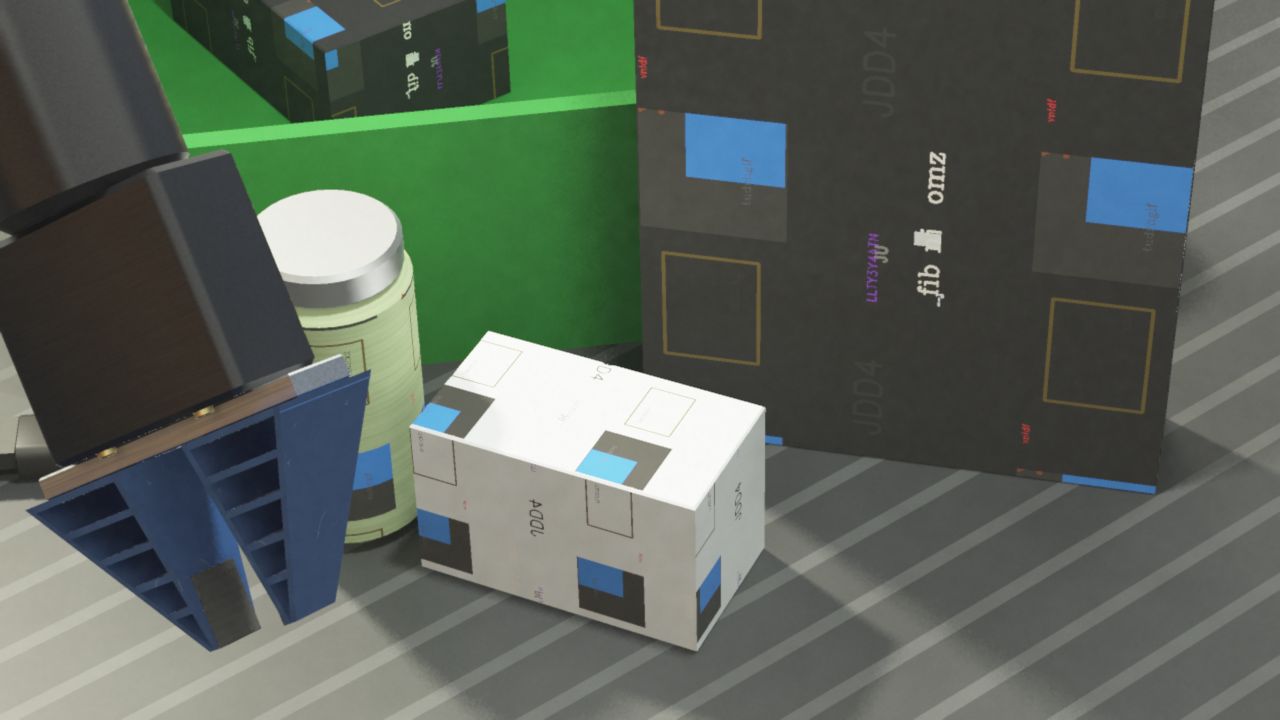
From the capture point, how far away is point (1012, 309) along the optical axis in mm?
1093

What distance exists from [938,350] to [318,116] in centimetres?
35.4

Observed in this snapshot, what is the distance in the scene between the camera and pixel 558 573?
3.532ft

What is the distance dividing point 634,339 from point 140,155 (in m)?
0.55

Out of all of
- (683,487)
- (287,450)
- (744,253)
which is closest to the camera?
(287,450)

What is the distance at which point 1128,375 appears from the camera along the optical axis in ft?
3.61

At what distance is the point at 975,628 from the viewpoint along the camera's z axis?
107.6 centimetres

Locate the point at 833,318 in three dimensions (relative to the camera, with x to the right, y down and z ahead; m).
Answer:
(0.075, -0.016, 1.116)

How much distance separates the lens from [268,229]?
106.2 cm

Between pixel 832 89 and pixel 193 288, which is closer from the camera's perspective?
pixel 193 288

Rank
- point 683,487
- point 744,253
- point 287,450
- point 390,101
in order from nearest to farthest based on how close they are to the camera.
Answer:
point 287,450, point 683,487, point 744,253, point 390,101

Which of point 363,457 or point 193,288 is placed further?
point 363,457

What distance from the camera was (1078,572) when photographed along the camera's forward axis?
1.10 m

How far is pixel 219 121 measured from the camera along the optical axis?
1.35 meters

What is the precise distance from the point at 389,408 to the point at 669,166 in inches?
5.53

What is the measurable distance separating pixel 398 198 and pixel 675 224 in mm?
123

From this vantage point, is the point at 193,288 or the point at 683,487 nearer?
the point at 193,288

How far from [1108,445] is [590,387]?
20.8cm

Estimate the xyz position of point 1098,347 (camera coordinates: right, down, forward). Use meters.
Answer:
(0.175, -0.005, 1.095)

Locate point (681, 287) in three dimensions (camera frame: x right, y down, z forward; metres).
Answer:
(0.016, -0.028, 1.124)

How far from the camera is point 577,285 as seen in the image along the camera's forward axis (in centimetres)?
119.6

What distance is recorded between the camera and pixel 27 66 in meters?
0.67

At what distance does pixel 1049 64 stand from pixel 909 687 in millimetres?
232
